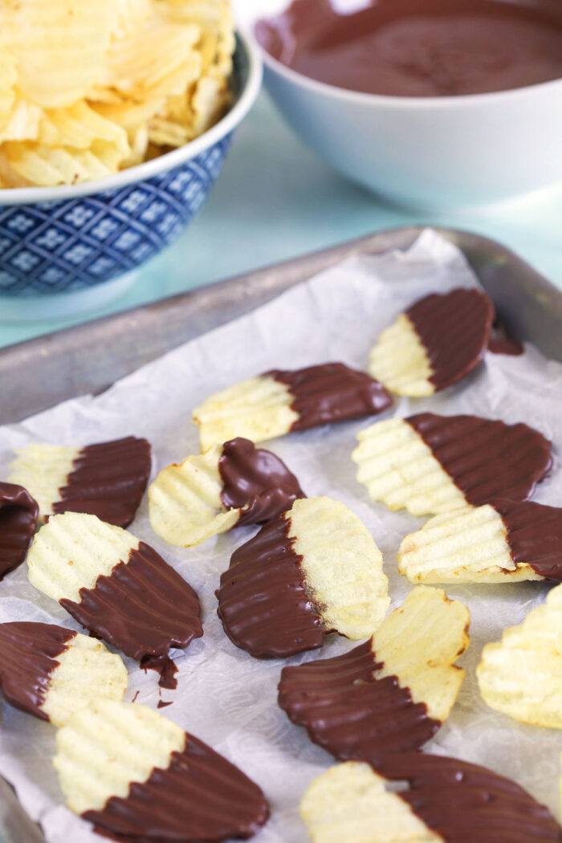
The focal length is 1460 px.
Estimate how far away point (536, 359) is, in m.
0.516
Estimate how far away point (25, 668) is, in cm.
39.8
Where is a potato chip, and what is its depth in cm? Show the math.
Location: (384, 682)
Opposite edges: (308, 735), (469, 620)
Span in the image = √((469 - 308)² + (735 - 620)²) = 198 px
Actual span ≈ 5.3 cm
Depth = focal length · actual span / span in the image = 1460 · 5.3 / 198 = 39.1 cm
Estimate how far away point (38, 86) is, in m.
0.467
